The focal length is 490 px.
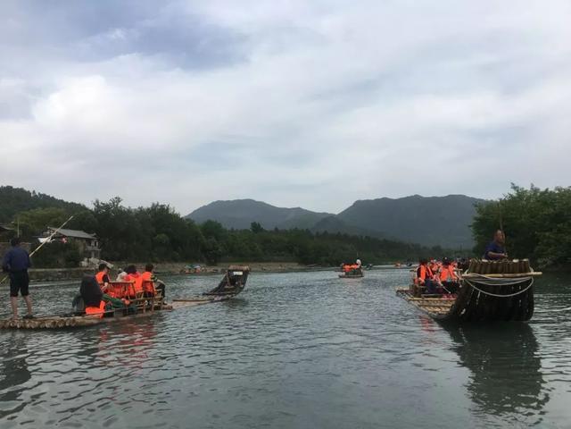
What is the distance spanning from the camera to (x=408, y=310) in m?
22.6

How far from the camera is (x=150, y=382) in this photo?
9.90m

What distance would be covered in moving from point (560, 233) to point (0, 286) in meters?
65.7

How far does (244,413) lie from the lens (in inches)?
315

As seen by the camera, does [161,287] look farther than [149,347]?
Yes

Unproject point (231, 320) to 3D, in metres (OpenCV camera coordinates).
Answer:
(-2.26, 4.43, 20.39)

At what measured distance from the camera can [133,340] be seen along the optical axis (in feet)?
49.0

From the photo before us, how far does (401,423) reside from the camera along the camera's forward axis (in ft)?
24.3

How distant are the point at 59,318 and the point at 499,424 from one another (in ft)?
48.8

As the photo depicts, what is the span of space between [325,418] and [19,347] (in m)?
10.3

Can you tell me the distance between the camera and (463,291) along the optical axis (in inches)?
618

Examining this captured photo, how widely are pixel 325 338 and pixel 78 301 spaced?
10.3 m

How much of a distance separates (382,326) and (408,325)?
92 centimetres

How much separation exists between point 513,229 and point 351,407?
238 feet

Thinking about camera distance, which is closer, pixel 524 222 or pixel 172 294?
pixel 172 294

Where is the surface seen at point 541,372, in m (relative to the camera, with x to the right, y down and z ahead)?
(5.38, 3.32, 10.25)

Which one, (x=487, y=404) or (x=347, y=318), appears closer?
(x=487, y=404)

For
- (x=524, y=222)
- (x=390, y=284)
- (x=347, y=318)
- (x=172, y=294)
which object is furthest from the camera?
(x=524, y=222)

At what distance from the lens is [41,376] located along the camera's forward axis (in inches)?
414

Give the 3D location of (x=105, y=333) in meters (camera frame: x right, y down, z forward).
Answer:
(-6.01, 3.98, 16.27)

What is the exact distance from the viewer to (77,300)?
63.5ft

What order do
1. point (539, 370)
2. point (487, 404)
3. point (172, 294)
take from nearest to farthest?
point (487, 404) < point (539, 370) < point (172, 294)

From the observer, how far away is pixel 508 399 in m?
8.38
